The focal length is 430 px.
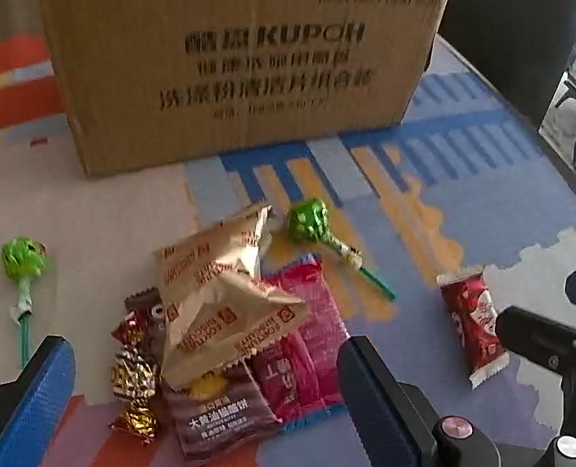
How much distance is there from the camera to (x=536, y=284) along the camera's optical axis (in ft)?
0.843

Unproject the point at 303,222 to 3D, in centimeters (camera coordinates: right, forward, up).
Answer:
(0.8, 23.0, 0.6)

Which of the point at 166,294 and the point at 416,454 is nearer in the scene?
the point at 416,454

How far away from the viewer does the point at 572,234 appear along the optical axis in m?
0.290

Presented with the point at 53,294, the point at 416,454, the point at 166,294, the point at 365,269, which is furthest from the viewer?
the point at 365,269

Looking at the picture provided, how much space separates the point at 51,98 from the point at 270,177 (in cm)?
19.2

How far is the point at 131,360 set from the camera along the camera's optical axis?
6.87 inches

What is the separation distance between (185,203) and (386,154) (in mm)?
147

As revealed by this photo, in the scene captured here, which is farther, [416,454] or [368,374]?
[368,374]

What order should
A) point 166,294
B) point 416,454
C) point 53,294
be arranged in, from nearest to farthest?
1. point 416,454
2. point 166,294
3. point 53,294

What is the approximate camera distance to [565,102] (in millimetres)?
1821

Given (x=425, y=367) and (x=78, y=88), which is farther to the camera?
(x=425, y=367)

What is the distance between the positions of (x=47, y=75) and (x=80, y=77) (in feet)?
0.570

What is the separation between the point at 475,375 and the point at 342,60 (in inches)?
7.57

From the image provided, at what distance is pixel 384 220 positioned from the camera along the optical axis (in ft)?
0.874

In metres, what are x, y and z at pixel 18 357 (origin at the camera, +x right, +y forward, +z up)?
(-0.134, 0.181, -0.065)

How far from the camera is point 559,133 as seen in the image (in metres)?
1.683

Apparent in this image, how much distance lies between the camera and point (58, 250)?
0.220 meters

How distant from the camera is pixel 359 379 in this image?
102 millimetres

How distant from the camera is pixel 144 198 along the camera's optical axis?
250 millimetres

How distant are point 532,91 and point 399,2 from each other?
56.7 cm

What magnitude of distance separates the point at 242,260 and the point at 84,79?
12.1 cm

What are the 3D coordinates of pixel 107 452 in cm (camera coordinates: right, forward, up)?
(-7.8, 16.5, -10.2)
